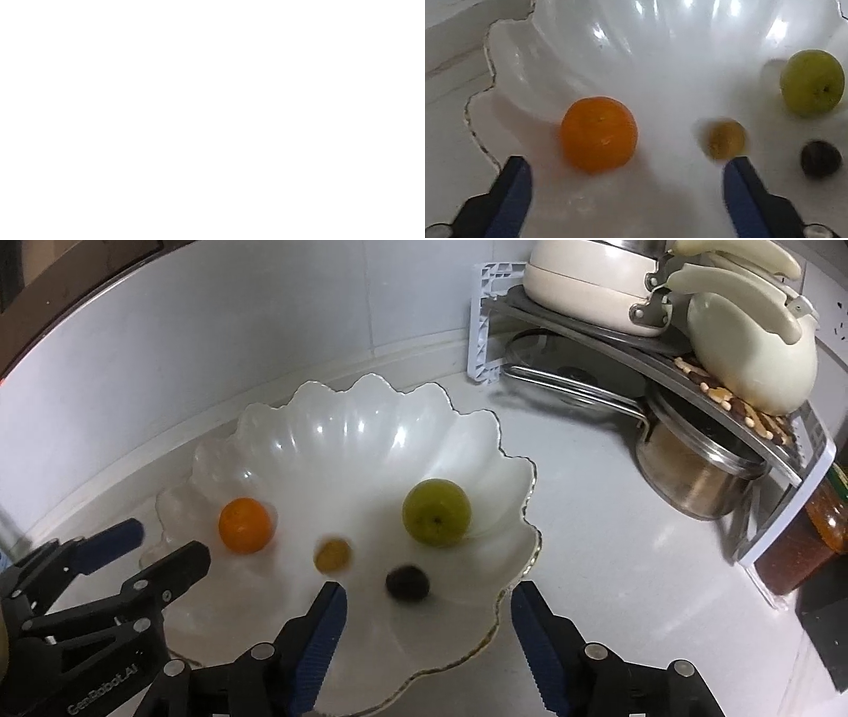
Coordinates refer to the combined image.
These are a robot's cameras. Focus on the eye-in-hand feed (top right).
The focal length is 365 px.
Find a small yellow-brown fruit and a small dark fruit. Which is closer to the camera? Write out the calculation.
Small yellow-brown fruit: at (726, 139), depth: about 22.5 cm
Small dark fruit: at (821, 158), depth: about 19.6 cm
Depths: 19.6 < 22.5
Closer to the camera: small dark fruit
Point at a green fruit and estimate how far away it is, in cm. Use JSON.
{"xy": [812, 83], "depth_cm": 22.0}
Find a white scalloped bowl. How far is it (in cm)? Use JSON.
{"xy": [691, 23], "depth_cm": 29.1}
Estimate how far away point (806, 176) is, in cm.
20.3
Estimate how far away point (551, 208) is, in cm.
16.7
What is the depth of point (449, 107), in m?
0.25
